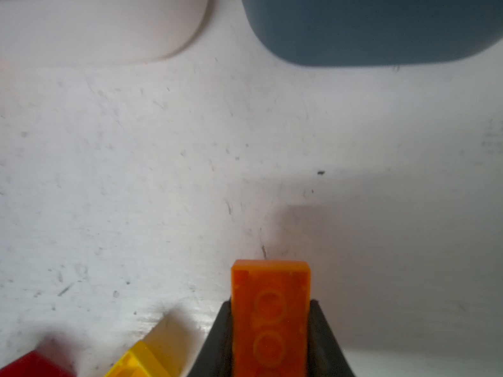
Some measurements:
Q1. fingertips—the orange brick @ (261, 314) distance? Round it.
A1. It measures 2 cm.

